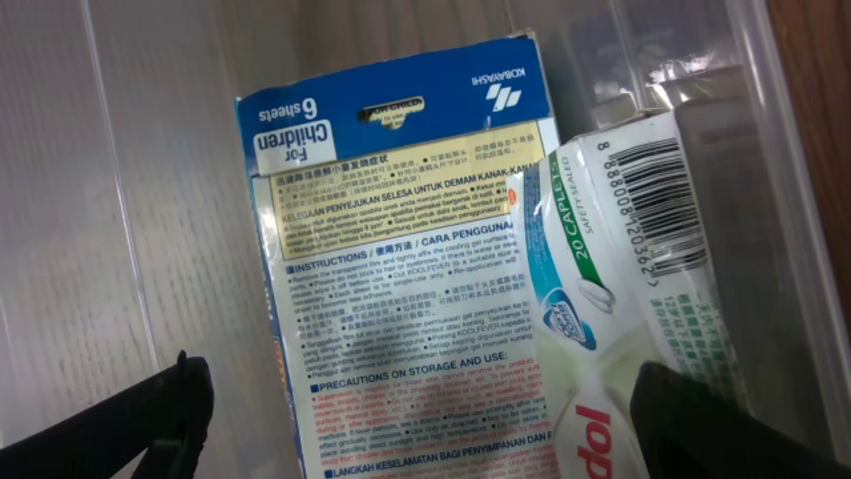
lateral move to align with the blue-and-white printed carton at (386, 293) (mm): left by 11
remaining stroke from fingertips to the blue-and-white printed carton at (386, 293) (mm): 44
